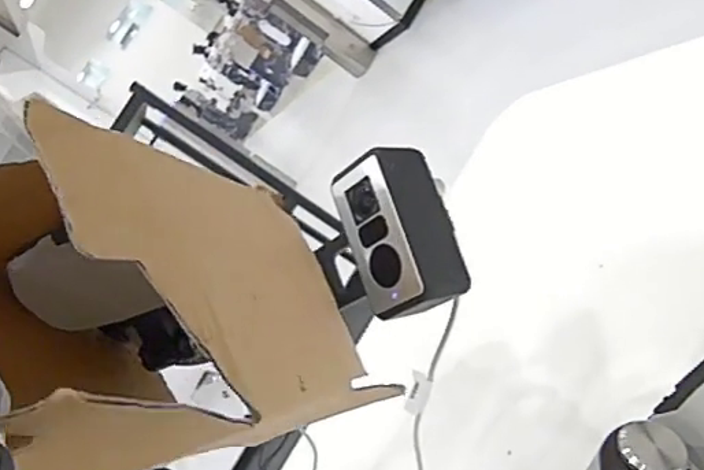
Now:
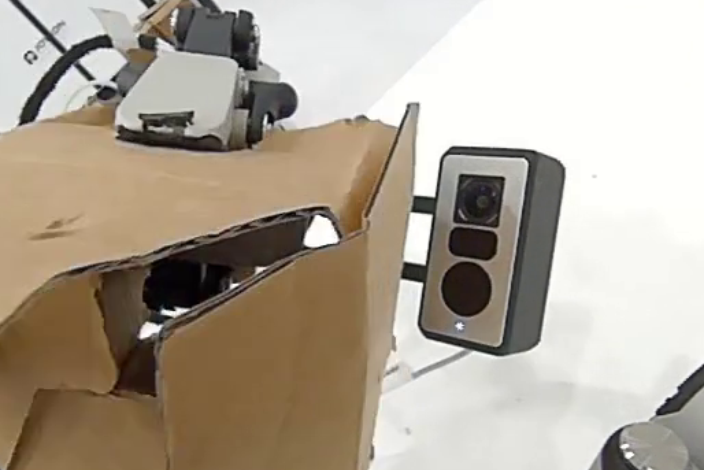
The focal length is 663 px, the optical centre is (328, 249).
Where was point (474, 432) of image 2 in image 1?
out of view
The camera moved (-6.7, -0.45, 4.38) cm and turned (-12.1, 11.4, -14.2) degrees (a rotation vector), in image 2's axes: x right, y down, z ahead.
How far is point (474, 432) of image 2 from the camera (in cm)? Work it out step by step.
In image 1: out of view, so can't triangulate
Estimated depth ≈ 34.0 cm
